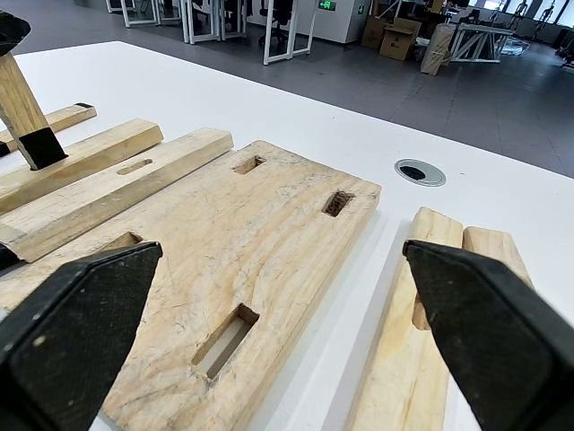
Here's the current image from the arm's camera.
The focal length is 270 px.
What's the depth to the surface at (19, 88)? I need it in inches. 7.6 in
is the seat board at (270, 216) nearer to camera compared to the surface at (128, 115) yes
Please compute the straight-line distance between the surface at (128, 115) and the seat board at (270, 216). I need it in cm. 28.0 cm
